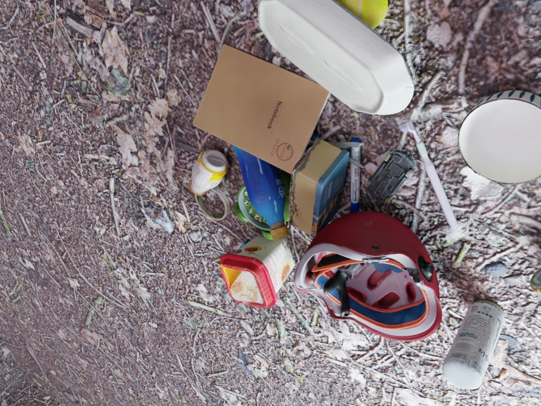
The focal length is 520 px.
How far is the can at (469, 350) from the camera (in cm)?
80.9
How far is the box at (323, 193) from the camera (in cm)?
84.0
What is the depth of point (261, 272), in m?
0.981
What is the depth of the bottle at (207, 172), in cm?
102.4
